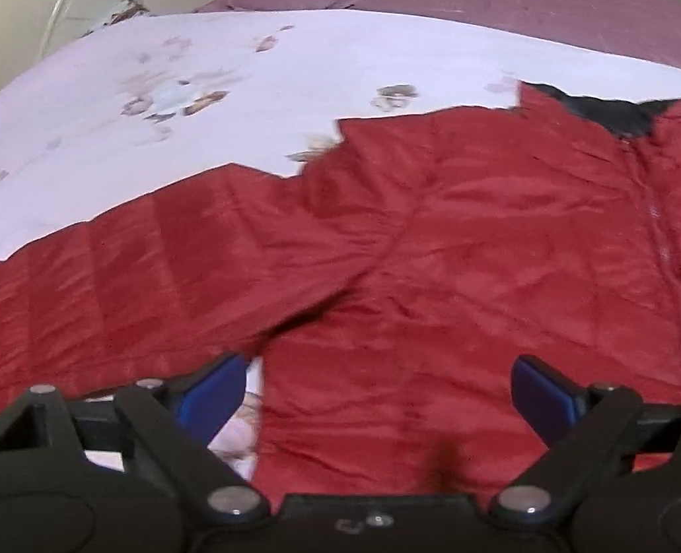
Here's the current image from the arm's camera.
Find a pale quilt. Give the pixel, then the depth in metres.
(127,112), 0.45 m

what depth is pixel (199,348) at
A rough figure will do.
Roughly 0.25 m

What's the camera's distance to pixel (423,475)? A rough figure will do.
Roughly 0.20 m

